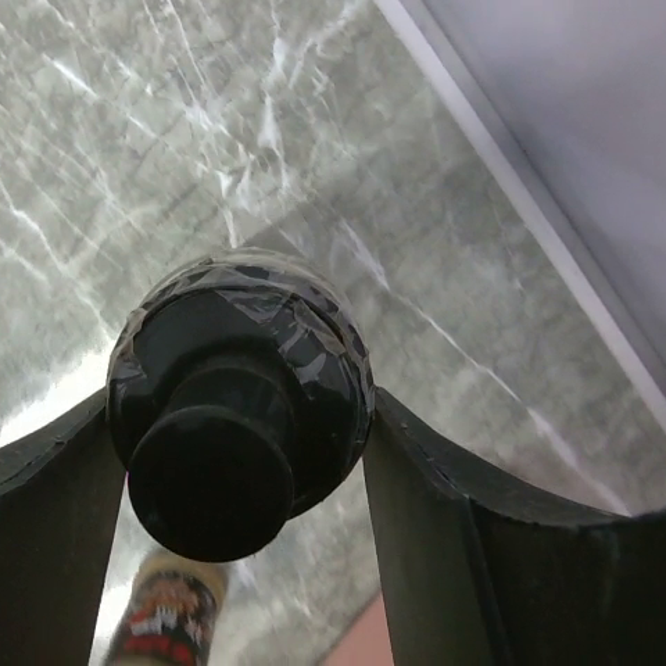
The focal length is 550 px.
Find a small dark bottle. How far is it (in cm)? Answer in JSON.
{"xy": [243, 385], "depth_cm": 9.7}
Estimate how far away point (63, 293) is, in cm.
22.8
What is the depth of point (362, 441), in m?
0.120
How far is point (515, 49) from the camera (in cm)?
19.8
